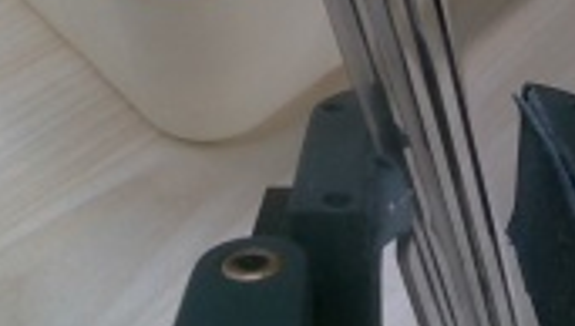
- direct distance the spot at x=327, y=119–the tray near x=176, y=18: 9.5 cm
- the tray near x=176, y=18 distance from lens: 18.3 cm
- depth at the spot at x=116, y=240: 22.7 cm
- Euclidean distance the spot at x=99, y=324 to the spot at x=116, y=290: 1.0 cm
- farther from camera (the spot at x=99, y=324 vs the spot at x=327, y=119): The spot at x=99, y=324
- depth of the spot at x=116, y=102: 25.3 cm
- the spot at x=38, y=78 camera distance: 25.8 cm
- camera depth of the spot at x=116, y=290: 21.8 cm
